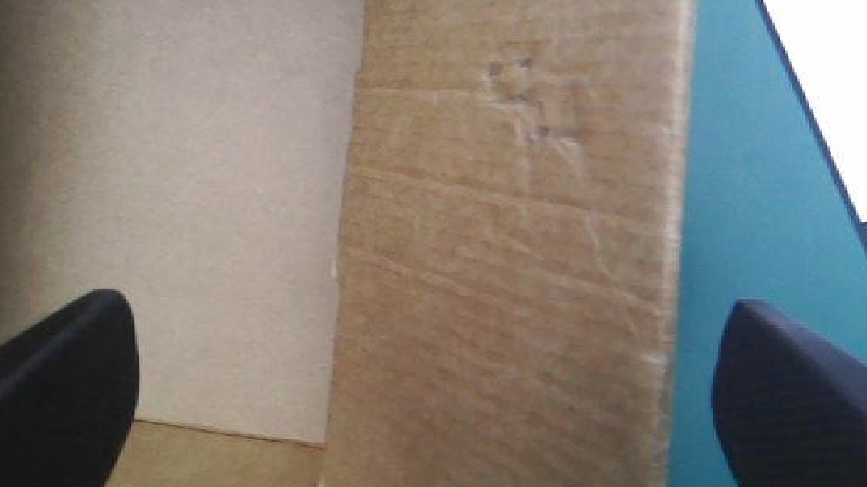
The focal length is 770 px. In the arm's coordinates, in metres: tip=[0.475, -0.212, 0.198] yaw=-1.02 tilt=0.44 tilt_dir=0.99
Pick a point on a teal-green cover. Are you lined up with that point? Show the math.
Teal-green cover: pixel (772, 231)
Spot straight below the gripper: (462, 308)
Gap right in the image: about 0.068 m
Gap up in the image: about 0.016 m
Image right, in the arm's axes = (cos(yaw), sin(yaw)) = (cos(-1.02), sin(-1.02)) = (0.523, -0.852)
Image up, in the arm's axes = (-sin(yaw), cos(yaw)) = (0.852, 0.523)
Move = gap right * image right + gap up * image up = 0.068 * (0.523, -0.852) + 0.016 * (0.852, 0.523) = (0.049, -0.050) m
New position = tip + move = (0.475, -0.212) + (0.049, -0.050) = (0.524, -0.262) m
Length of the move = sqrt(0.049^2 + (-0.050)^2) = 0.070 m
Lined up (within 0.02 m)? 0.070 >= 0.02, so no
